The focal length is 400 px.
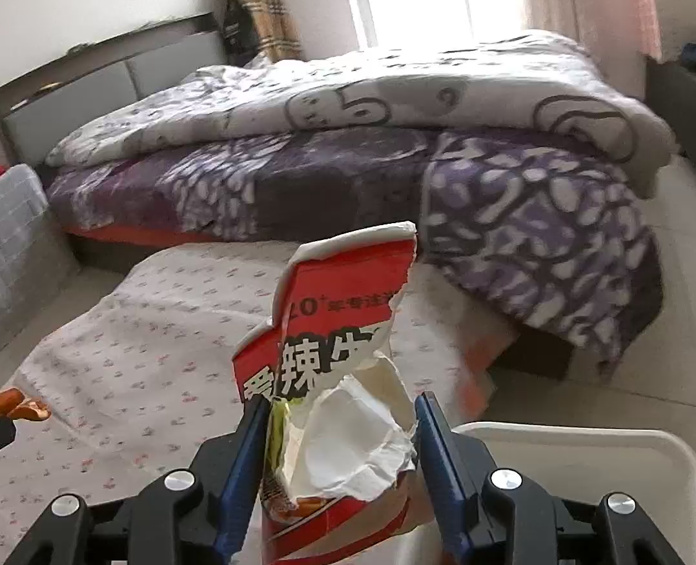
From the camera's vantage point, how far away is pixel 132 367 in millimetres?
411

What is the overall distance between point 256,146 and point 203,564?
28.55 inches

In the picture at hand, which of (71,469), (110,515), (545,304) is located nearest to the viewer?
(110,515)

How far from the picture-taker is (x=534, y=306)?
410mm

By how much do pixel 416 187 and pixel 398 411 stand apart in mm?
395

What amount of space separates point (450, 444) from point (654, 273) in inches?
18.62

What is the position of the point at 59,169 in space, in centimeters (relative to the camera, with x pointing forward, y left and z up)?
(137.7, 126.9, 52.4)

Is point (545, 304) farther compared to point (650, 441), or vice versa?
point (545, 304)

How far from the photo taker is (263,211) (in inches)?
23.57

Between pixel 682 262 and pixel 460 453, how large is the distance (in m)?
1.025

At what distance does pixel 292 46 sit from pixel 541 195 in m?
2.695

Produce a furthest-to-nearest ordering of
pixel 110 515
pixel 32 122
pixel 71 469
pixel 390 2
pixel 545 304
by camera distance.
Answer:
pixel 390 2
pixel 32 122
pixel 545 304
pixel 71 469
pixel 110 515

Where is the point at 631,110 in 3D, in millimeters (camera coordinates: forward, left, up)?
(402, -383, 241)

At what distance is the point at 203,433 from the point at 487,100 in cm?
52.9

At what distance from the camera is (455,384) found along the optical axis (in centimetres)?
33.0

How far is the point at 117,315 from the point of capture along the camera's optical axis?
19.76 inches

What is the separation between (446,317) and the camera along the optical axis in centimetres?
42.1

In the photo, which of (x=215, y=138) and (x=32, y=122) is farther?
(x=32, y=122)

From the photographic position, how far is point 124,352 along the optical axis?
438 millimetres

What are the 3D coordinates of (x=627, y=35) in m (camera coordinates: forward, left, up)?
(1.458, -1.522, 1.387)

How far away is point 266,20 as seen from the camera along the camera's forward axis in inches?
86.98

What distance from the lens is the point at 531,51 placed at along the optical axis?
1.071 m

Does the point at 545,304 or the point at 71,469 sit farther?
the point at 545,304
